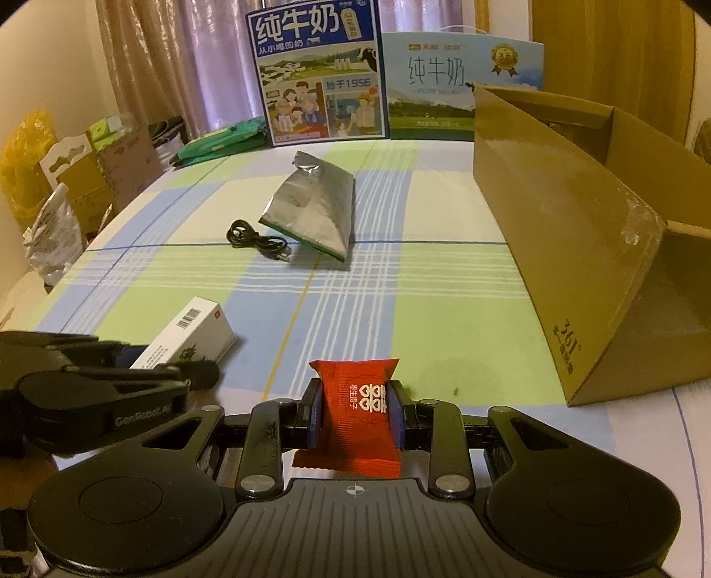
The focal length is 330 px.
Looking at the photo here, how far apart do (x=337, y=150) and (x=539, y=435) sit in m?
0.543

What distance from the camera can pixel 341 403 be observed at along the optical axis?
13.0cm

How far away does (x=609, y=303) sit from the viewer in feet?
0.414

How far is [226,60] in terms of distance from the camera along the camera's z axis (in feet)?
3.806

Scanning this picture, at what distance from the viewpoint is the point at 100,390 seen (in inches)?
4.09

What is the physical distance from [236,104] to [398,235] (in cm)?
150.4

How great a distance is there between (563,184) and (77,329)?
45.6 centimetres

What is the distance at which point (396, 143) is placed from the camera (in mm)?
521

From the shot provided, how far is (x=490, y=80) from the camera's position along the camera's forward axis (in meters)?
0.420

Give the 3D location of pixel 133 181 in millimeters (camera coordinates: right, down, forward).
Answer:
(-871, -497, 1034)

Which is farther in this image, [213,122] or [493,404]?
[213,122]

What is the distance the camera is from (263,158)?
0.538 metres

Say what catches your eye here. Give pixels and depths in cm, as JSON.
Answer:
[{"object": "red candy packet", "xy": [356, 414], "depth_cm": 12.8}, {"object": "brown cardboard box", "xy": [590, 248], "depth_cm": 14.1}]

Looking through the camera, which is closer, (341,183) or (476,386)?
(476,386)

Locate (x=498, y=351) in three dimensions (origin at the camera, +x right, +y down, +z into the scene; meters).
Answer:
(0.098, 0.030, 0.211)

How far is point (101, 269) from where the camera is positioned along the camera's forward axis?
0.354m

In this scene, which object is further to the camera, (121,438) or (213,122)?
(213,122)

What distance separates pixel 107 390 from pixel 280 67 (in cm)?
57.2
